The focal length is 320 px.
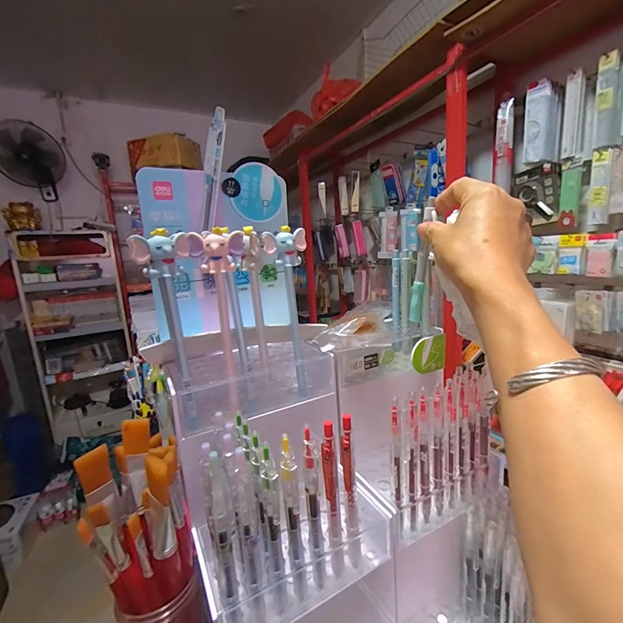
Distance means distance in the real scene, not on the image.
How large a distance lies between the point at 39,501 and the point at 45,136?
217.4cm

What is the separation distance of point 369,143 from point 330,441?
1.949 m

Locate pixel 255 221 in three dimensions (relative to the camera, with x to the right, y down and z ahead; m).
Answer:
(-0.058, -0.094, 0.337)

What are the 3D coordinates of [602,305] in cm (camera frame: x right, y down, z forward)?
(83.3, -1.7, 92.3)

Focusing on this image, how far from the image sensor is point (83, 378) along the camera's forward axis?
220.8 cm

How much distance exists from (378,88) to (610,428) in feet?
5.124

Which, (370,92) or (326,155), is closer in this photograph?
(370,92)

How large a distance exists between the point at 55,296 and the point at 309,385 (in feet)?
7.978

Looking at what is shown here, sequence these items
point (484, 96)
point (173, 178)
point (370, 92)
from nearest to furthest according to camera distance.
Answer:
point (173, 178) → point (484, 96) → point (370, 92)

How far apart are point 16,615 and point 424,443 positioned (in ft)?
6.742

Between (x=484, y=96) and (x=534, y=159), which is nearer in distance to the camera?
(x=534, y=159)

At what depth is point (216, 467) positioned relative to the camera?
20.6cm

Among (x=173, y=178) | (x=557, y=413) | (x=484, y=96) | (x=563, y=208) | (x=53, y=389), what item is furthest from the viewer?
(x=53, y=389)

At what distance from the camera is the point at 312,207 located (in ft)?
7.152

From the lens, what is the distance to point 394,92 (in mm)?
1312

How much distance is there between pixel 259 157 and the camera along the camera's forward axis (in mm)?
2414

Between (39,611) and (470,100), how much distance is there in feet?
9.026

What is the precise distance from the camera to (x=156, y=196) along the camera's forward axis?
29.7 centimetres

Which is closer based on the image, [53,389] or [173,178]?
[173,178]

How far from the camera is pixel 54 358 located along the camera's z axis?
2.109m

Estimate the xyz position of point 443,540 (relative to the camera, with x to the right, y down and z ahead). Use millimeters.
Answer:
(134, 232, 327)

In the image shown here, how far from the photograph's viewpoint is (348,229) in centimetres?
214.2

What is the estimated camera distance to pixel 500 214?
239 mm
